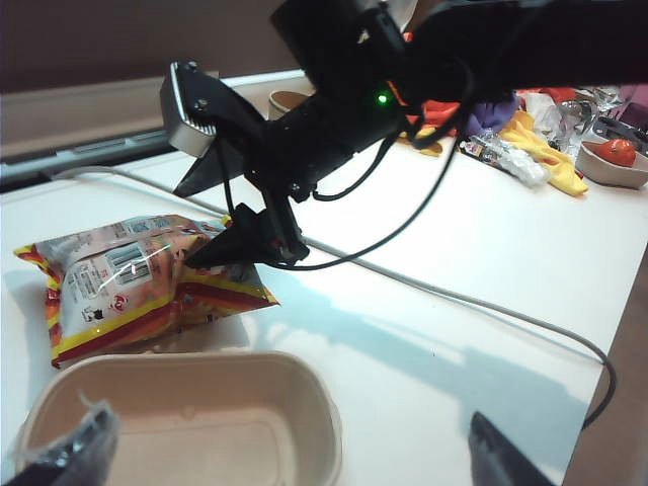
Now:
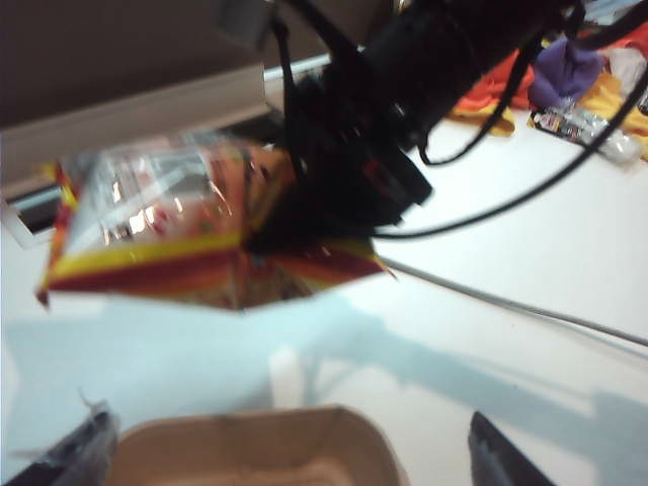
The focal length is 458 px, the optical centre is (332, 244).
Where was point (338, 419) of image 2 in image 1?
[279, 359]
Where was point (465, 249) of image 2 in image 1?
[395, 243]
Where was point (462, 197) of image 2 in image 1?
[395, 202]
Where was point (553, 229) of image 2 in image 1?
[470, 233]
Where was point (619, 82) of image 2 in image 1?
[532, 120]
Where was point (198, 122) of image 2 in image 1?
[155, 116]
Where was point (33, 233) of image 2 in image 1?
out of view
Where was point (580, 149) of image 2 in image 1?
[497, 172]
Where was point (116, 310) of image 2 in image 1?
hidden
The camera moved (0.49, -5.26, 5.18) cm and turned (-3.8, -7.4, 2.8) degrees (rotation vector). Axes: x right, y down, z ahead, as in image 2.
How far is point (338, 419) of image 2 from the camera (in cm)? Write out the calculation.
In image 1: (279, 359)
Lens distortion: small
Corrected for the turn = (279, 359) rotated by (3.8, 7.4, -2.8) degrees = (344, 328)
Disparity in y = 328 - 419 = -91 px
Pixels from centre = 328 - 244 = 84 px
Depth = (focal length × move down - pixels from centre × move ahead) / disparity = (458 × (-5.26) - 84 × 5.18) / (-91) = (-2409.08 - 435.12) / (-91) = -2844.2 / (-91) = 31.3 cm
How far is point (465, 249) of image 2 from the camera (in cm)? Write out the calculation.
In image 1: (395, 243)
Lens distortion: small
Corrected for the turn = (395, 243) rotated by (3.8, 7.4, -2.8) degrees = (456, 207)
Disparity in y = 207 - 249 = -42 px
Pixels from centre = 207 - 244 = -37 px
Depth = (focal length × move down - pixels from centre × move ahead) / disparity = (458 × (-5.26) - (-37) × 5.18) / (-42) = (-2409.08 - (-191.66)) / (-42) = -2217.42 / (-42) = 52.8 cm
